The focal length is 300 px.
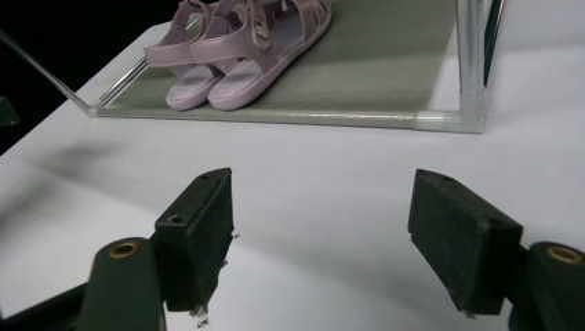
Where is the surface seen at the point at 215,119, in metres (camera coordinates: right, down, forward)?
(-0.071, -0.043, 0.279)

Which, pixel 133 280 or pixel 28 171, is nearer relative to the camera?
pixel 133 280

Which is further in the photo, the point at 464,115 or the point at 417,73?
the point at 417,73

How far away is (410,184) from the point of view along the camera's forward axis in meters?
0.160

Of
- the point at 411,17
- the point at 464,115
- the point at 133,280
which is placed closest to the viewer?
the point at 133,280

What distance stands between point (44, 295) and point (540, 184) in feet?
1.080

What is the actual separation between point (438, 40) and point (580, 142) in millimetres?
121

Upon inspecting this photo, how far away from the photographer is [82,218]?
0.904ft

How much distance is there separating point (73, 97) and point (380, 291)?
463 mm

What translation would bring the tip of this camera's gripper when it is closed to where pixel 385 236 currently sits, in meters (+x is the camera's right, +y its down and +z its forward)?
(0.037, 0.029, 0.035)

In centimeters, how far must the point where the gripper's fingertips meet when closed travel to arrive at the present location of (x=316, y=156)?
8.9

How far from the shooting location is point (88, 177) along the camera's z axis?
12.68 inches

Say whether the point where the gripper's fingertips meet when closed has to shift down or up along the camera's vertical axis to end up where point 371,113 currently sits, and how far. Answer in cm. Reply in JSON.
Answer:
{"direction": "up", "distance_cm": 4.0}

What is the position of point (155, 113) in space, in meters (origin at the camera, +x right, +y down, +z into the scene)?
(-0.153, -0.058, 0.335)

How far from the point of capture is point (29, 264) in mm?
266

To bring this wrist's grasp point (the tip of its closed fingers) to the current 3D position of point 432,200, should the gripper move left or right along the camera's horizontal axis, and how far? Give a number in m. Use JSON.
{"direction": "right", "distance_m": 0.032}

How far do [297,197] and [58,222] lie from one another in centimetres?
25.5

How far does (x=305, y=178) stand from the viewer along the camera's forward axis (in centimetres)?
19.3

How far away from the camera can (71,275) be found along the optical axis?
0.760 feet

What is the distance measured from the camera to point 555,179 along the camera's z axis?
0.132 m

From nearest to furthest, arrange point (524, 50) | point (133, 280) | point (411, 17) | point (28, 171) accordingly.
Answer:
point (133, 280) → point (524, 50) → point (411, 17) → point (28, 171)

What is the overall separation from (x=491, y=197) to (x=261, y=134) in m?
0.161

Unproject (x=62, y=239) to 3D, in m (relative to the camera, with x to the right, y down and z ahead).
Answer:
(-0.207, 0.067, 0.268)

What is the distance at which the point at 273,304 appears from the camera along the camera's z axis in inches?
5.91

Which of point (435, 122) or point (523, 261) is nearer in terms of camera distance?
point (523, 261)

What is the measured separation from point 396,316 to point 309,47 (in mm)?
245

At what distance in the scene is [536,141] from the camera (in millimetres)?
145
